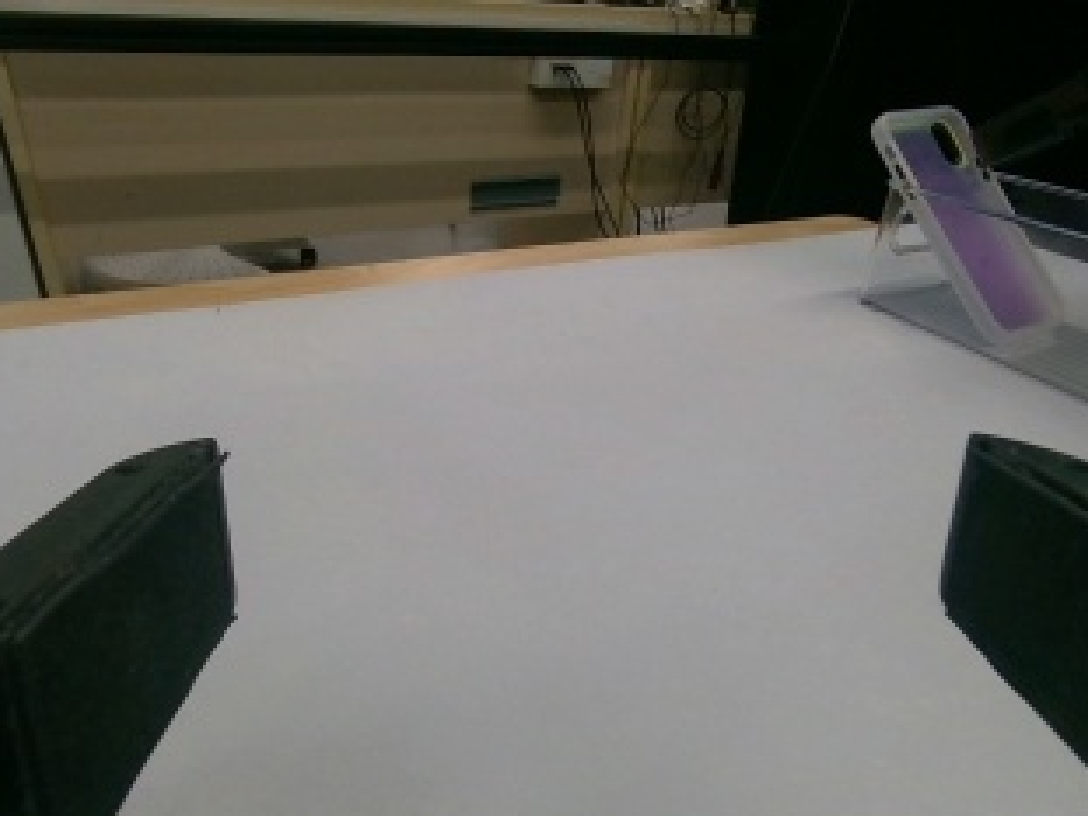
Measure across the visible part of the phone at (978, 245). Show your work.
Physical size ≈ 15.5 cm
Endpoints: (906, 109), (1031, 344)
Apparent size = √((1031 − 906)² + (344 − 109)²) = 266 px
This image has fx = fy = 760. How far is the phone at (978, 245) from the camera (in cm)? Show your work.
Distance from the camera = focal length × physical size / apparent size = 760 × 15.5 / 266 = 44.3 cm
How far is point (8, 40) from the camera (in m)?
0.857
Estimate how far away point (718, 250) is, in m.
0.544
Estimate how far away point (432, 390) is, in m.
0.337
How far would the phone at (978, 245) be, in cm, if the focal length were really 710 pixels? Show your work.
Distance from the camera = focal length × physical size / apparent size = 710 × 15.5 / 266 = 41.4 cm
